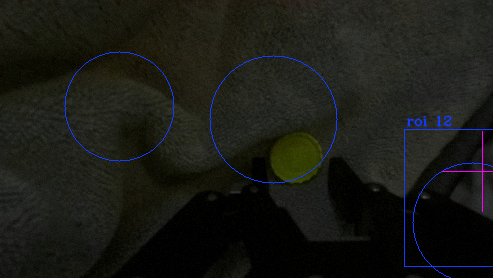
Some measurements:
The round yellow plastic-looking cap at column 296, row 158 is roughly 1.2 inches across.
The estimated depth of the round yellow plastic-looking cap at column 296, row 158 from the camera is 6.4 inches.
